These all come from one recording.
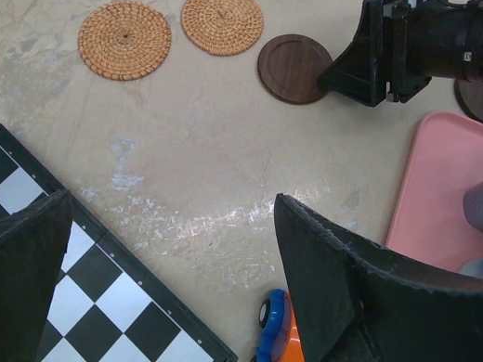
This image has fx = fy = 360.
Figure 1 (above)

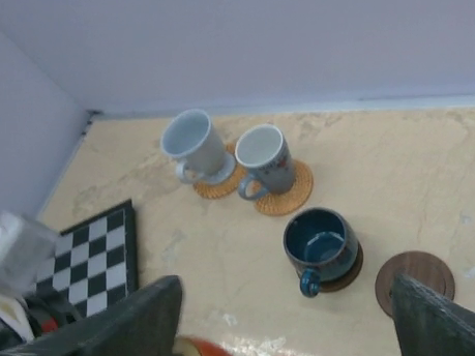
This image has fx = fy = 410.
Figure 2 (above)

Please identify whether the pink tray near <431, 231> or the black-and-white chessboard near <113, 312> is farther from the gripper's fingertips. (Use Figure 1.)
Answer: The pink tray.
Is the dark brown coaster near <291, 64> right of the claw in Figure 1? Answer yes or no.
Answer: Yes.
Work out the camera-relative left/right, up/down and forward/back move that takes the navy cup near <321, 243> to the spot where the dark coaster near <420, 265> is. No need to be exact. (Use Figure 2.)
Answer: 11 cm right, 2 cm down, 5 cm back.
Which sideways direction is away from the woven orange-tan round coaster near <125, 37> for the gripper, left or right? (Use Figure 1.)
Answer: Right.
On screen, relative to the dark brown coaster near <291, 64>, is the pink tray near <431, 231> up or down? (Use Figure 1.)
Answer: Down.
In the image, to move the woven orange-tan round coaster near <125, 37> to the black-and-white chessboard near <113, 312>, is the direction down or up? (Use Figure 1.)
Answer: Down.
